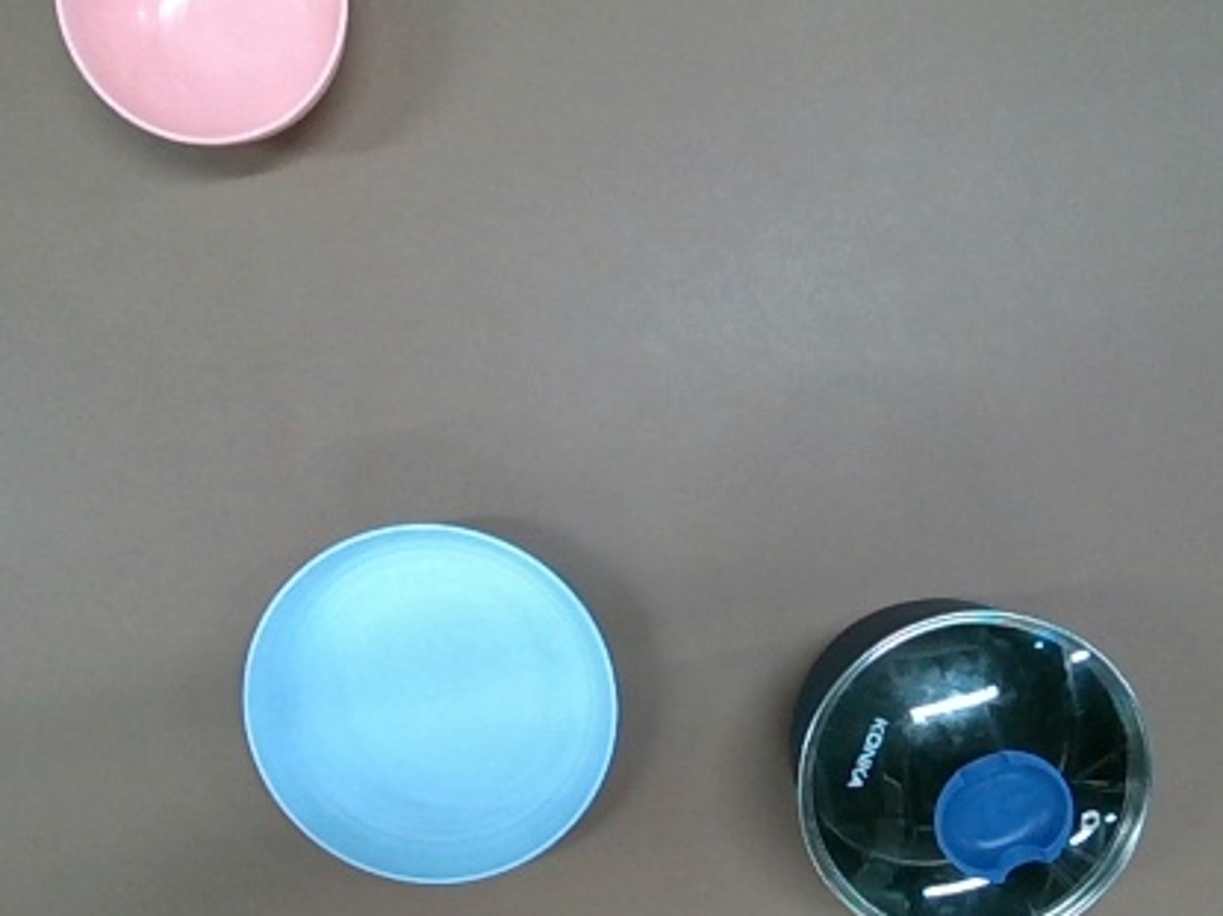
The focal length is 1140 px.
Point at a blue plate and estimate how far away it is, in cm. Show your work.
Position in the image: (431, 687)
Opposite edges: (246, 703), (617, 703)
Size in pixels = 617 - 246 = 371 px
True size ≈ 19.7 cm
Distance = focal length × true size / size in pixels = 1140 × 19.7 / 371 = 60.5 cm
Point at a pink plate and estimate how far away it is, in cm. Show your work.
Position in the image: (201, 4)
Opposite edges: (60, 19), (346, 19)
Size in pixels = 346 - 60 = 286 px
True size ≈ 13.0 cm
Distance = focal length × true size / size in pixels = 1140 × 13.0 / 286 = 51.8 cm
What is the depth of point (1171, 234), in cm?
58.7
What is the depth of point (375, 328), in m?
0.597
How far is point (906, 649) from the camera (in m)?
0.541
